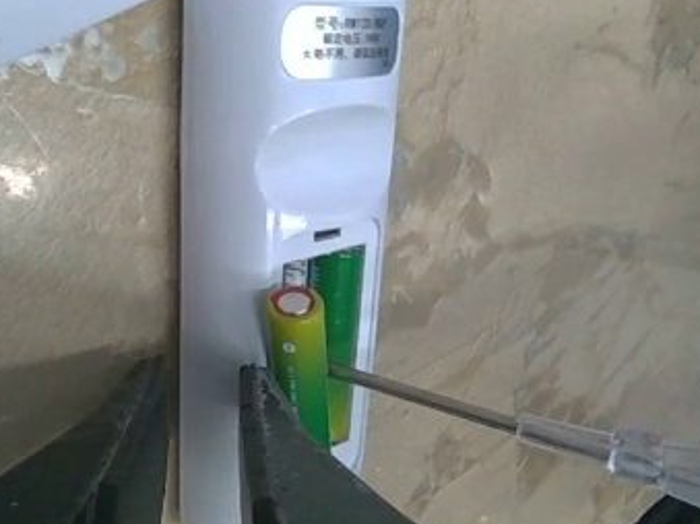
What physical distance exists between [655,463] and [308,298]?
6.4 centimetres

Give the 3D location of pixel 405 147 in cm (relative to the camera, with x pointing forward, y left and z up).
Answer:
(19.4, -1.3, 2.7)

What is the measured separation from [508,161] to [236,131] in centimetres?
11.2

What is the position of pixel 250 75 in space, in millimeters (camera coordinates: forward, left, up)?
(133, 17, 31)

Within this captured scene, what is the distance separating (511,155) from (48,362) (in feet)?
0.465

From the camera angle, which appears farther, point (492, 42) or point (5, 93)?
point (492, 42)

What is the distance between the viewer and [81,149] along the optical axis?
131 millimetres

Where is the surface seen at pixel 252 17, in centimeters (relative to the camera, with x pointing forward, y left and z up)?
(12.9, 1.6, 4.0)

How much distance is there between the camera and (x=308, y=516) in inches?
3.16

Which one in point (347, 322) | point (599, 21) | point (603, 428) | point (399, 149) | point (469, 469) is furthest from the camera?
point (603, 428)

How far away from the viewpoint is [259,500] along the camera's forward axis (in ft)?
0.279

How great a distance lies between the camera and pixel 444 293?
22.5 cm

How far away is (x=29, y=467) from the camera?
0.090 m

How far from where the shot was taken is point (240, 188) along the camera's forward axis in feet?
0.457

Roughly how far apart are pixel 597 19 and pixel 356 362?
0.137 m

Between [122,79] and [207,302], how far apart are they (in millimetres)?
43

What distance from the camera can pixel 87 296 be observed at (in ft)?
0.458

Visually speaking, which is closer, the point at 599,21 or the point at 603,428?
the point at 599,21

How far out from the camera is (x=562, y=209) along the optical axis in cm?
26.0

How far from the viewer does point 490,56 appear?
209 mm

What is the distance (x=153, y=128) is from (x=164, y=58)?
0.041ft

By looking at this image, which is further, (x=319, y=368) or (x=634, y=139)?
(x=634, y=139)

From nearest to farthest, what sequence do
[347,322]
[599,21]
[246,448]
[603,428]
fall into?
[246,448] → [347,322] → [599,21] → [603,428]
